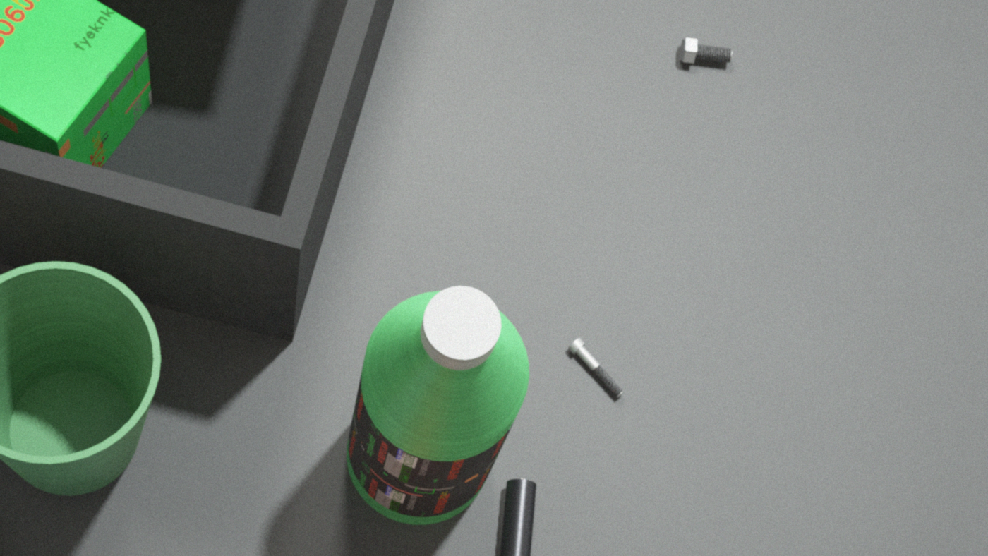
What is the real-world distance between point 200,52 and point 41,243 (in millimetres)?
146

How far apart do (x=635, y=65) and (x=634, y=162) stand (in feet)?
0.184

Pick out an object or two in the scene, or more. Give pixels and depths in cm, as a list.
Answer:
- bottle [435,404]: 74.7 cm

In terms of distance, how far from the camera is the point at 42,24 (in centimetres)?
86.2

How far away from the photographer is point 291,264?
2.669ft

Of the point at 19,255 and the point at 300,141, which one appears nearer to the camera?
the point at 19,255

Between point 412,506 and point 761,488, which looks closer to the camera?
point 412,506

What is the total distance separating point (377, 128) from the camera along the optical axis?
95.3 cm

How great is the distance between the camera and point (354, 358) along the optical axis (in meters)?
0.907

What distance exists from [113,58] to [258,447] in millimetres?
193

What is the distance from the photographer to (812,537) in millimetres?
904

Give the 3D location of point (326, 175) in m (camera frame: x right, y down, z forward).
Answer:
(-0.074, -0.045, 0.828)

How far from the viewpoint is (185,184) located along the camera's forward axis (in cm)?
92.5

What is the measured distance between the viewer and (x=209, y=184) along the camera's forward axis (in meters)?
0.926

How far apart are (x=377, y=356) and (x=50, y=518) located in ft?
0.654

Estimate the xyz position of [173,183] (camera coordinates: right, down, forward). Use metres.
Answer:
(-0.158, -0.046, 0.924)

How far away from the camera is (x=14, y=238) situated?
0.864 metres

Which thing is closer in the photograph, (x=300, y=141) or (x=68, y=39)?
(x=68, y=39)
